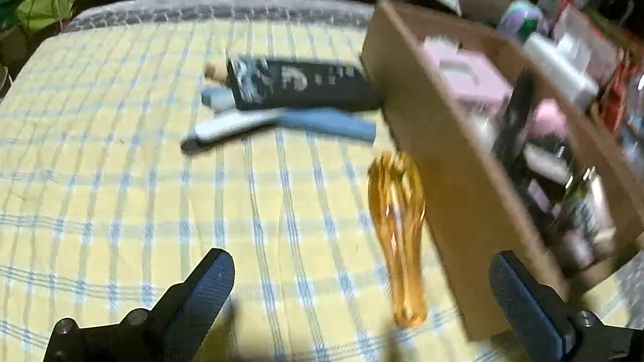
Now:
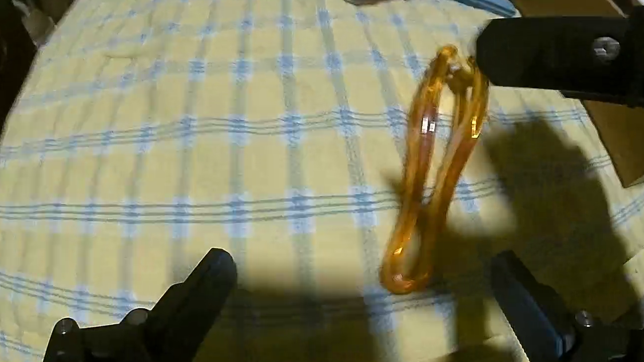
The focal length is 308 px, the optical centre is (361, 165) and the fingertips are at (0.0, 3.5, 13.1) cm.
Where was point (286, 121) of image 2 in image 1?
[109, 288]
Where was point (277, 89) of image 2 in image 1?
[105, 258]
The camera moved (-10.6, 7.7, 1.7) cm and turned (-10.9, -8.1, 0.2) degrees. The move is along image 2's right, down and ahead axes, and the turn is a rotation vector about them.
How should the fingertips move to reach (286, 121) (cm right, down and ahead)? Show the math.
Same point in image 1: (109, 288)
Lens distortion: too large to triangulate
Depth by eye ≈ 15.8 cm
Right of the camera = (x − centre x) × depth ÷ focal length = (286 − 361) × 15.8 ÷ 308 = -3.8 cm
Down from the camera = (y − centre y) × depth ÷ focal length = (121 − 165) × 15.8 ÷ 308 = -2.3 cm
Offset = (right, down, depth) − fingertips = (-3.8, -2.3, 15.8) − (0.0, 3.5, 13.1) = (-3.8, -5.8, 2.7) cm
Between the fingers? no
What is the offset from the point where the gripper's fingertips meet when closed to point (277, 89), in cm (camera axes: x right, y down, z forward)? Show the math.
Same point in image 1: (105, 258)
Lens distortion: too large to triangulate
Depth by eye ≈ 16.8 cm
Right of the camera ≈ -4.8 cm
Down from the camera ≈ -4.4 cm
Offset = (right, down, depth) − fingertips = (-4.8, -4.4, 16.8) − (0.0, 3.5, 13.1) = (-4.8, -7.9, 3.7) cm
Between the fingers? no
